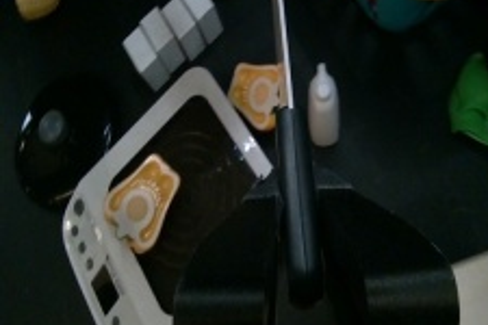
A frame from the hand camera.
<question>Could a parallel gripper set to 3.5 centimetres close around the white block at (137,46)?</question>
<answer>yep</answer>
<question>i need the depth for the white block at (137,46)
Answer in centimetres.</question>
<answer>32.6 centimetres</answer>
